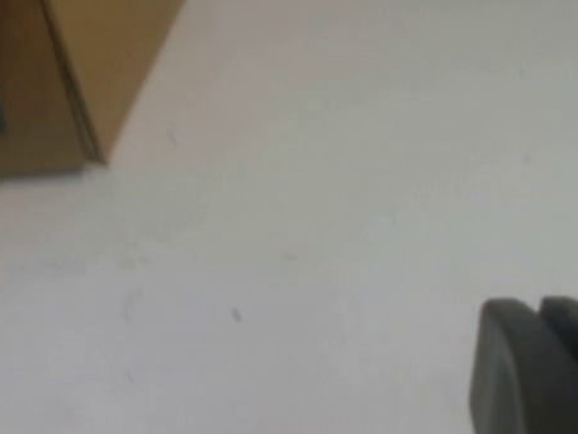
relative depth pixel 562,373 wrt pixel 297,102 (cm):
-41.0
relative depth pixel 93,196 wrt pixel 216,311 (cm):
9.2
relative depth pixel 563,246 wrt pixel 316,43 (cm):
-22.0
